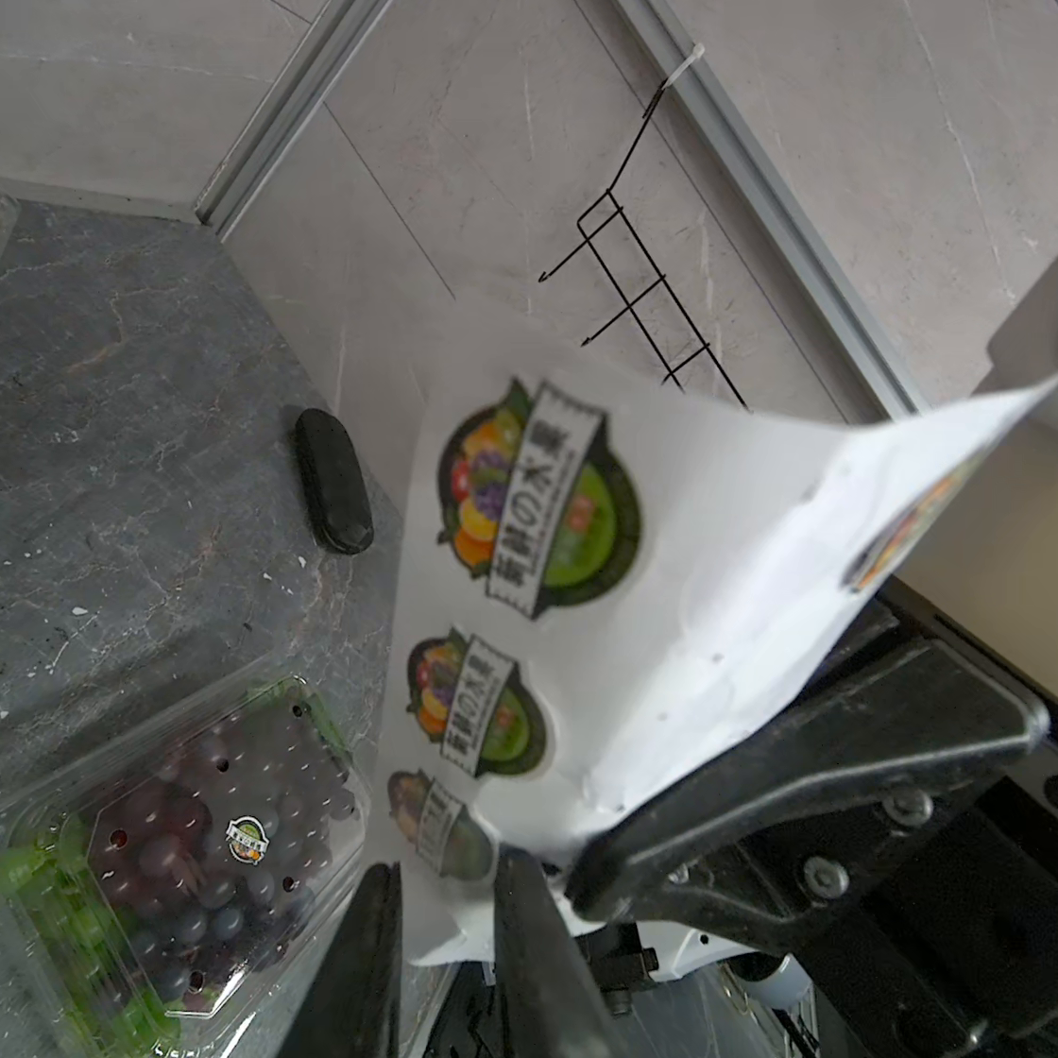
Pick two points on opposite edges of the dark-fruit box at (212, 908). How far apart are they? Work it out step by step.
Physical size ≈ 15.3 cm
Edge pixels: (117, 739), (265, 1001)
Size in the image = √((265 − 117)² + (1001 − 739)²) = 301 px
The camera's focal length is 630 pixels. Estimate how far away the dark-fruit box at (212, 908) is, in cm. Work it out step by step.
Depth = focal length × physical size / size in the image = 630 × 15.3 / 301 = 32.0 cm
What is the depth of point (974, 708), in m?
0.10
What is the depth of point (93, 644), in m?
0.42
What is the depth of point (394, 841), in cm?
9.2
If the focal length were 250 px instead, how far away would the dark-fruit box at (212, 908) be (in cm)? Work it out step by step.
Depth = focal length × physical size / size in the image = 250 × 15.3 / 301 = 12.7 cm
